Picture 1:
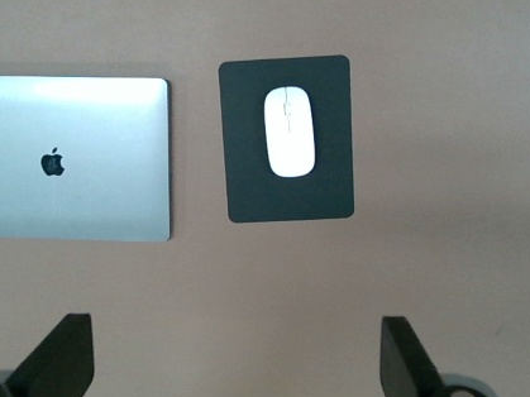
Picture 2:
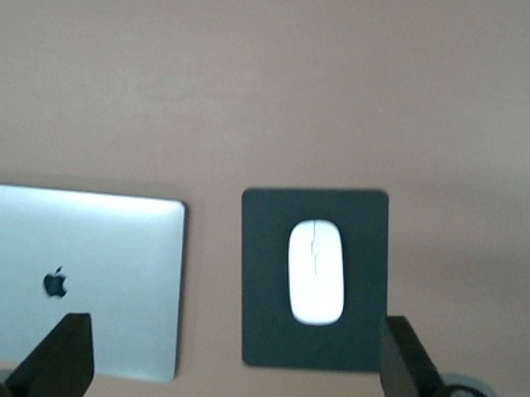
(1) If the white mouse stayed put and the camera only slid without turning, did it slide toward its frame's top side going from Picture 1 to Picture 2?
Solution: Yes.
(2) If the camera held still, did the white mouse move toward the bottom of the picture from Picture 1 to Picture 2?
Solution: Yes.
